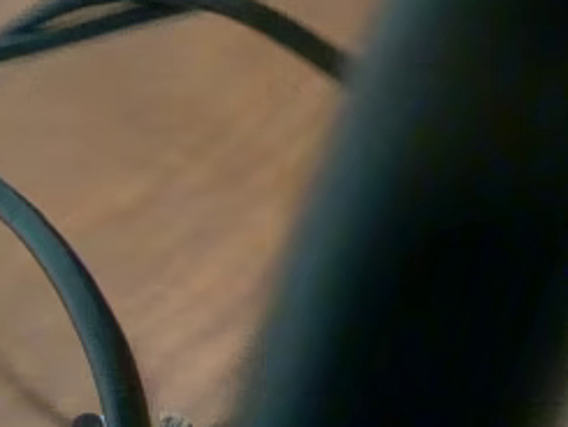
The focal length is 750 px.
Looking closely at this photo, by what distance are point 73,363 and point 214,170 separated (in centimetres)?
11.1

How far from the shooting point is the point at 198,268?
346mm

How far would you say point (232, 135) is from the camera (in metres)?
0.355

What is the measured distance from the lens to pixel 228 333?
344mm

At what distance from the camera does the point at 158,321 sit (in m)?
0.342

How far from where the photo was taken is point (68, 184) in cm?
34.6

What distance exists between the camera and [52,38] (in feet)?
1.163

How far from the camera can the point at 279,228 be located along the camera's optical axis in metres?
0.351

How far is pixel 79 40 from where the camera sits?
0.355 meters

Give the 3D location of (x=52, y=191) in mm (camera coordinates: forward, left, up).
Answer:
(346, 110, 11)

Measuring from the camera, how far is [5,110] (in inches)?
13.72

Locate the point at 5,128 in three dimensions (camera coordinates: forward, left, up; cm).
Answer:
(34.8, 13.4, 4.1)

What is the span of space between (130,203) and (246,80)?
79 millimetres

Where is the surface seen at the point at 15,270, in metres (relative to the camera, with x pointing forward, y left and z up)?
(0.339, 0.126, -0.027)
